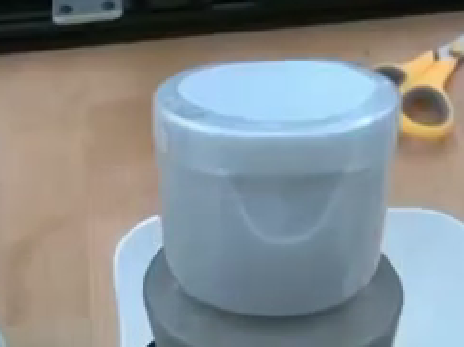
Judging by the image, how wide do you think the white cap at <275, 134> is? 2.1 cm.
Compute the depth of the white cap at <275, 134> in camera coordinates. 5.2 cm.
